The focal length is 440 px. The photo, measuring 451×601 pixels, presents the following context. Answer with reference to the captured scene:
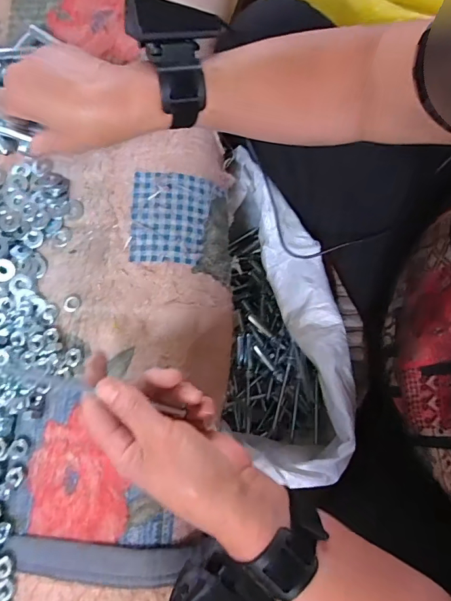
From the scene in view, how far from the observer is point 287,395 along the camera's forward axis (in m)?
0.578

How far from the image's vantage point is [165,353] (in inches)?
14.64

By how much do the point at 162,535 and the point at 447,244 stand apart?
31.2 cm

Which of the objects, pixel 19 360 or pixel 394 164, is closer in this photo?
pixel 19 360

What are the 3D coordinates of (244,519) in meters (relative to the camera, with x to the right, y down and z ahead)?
(0.011, 0.133, 0.266)

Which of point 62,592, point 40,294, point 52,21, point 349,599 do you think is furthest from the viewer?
point 52,21

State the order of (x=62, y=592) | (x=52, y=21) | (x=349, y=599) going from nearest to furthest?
(x=349, y=599) → (x=62, y=592) → (x=52, y=21)

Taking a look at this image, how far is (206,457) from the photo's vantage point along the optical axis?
0.910ft

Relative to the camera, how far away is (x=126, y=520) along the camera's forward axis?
344 mm

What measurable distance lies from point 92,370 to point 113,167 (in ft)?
0.647

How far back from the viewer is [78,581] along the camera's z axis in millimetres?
334

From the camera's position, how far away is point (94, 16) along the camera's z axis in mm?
440

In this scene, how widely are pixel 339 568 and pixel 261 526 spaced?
6.1cm

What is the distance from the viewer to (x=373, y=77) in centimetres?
34.9

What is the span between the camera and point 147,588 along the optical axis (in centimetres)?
33.0

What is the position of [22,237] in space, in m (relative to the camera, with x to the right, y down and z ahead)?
(-0.182, -0.056, 0.394)

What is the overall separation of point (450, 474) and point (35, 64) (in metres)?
0.445

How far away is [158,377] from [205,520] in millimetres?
98

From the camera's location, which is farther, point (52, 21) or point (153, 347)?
point (52, 21)

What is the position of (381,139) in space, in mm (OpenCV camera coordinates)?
(139, -143, 391)

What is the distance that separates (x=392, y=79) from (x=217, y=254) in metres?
0.203

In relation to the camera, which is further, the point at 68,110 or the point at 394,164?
the point at 394,164

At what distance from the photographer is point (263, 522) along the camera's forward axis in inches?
10.56
